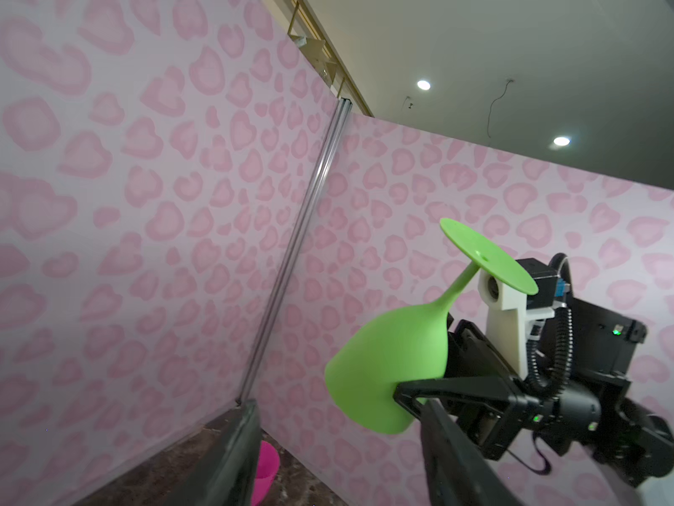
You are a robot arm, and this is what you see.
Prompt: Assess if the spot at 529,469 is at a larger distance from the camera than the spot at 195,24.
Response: Yes.

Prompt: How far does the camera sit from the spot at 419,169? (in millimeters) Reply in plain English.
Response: From the lens, the spot at 419,169 is about 781 millimetres away.

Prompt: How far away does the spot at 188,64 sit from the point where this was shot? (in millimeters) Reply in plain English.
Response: The z-distance from the camera to the spot at 188,64 is 473 millimetres.

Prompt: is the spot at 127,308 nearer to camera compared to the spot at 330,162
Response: Yes.

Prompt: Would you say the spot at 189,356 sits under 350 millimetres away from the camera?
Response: No.

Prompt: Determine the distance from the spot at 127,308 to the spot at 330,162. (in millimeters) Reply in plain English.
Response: Measured in 3D, the distance from the spot at 127,308 to the spot at 330,162 is 613 millimetres.

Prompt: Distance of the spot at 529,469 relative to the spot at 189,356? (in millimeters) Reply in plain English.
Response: The distance separating the spot at 189,356 and the spot at 529,469 is roughly 841 millimetres.

